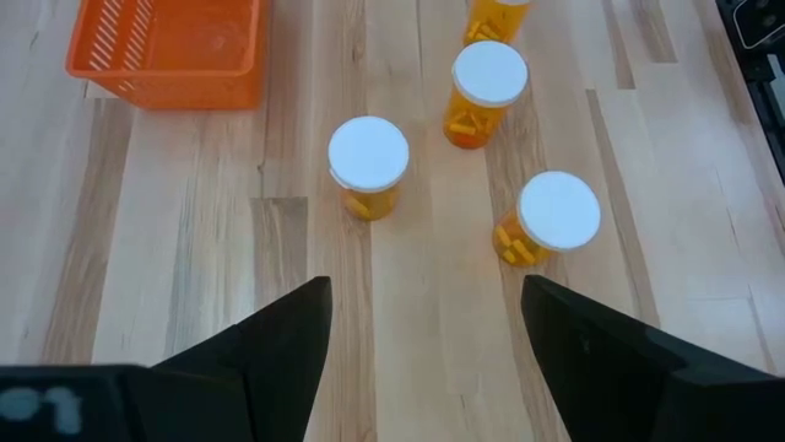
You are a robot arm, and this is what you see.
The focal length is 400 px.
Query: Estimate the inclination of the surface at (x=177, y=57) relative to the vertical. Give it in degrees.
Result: 88
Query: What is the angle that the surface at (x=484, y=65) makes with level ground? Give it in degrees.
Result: 0
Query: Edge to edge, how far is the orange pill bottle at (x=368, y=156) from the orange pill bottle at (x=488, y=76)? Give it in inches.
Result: 2
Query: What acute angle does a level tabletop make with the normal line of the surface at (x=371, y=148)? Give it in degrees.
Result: 90
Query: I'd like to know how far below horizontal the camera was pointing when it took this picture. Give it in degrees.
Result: 72
